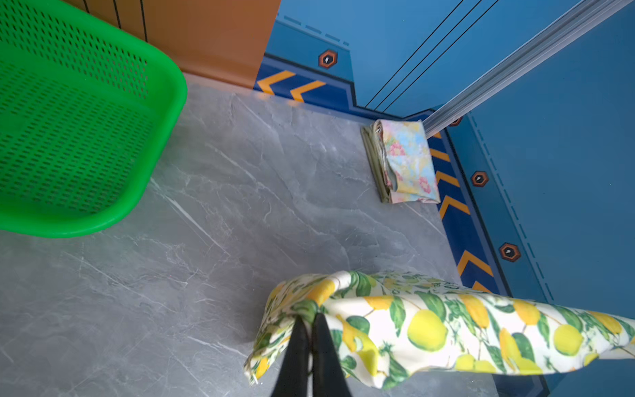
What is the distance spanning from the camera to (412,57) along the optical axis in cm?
53.8

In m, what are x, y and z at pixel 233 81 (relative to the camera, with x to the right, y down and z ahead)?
(-0.192, -0.247, 0.509)

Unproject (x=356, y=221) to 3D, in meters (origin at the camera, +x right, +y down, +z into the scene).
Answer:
(0.089, 0.050, 0.532)

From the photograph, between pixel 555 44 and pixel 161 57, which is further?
pixel 555 44

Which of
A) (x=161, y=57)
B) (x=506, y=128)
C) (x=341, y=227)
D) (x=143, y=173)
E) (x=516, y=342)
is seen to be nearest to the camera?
(x=516, y=342)

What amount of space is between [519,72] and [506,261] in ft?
1.494

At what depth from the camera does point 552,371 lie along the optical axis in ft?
0.648

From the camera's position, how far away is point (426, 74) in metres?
0.598

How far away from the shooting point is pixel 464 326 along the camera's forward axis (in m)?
0.176

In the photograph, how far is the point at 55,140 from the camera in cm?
30.5

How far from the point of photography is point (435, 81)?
629 mm

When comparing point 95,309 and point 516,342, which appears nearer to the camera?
point 516,342

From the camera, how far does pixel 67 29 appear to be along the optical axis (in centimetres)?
29.4

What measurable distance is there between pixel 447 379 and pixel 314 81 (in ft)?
2.281

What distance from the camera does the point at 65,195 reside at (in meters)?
0.293

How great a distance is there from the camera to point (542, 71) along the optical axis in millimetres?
562

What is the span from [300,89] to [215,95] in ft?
0.682

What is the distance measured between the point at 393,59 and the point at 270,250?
489 mm

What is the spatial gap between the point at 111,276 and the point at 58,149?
0.597 ft

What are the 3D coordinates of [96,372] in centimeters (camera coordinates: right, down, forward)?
(-25.9, 19.0, 26.2)

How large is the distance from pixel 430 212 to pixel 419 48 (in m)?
0.402

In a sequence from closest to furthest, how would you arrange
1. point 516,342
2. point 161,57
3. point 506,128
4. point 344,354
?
point 344,354 < point 516,342 < point 161,57 < point 506,128
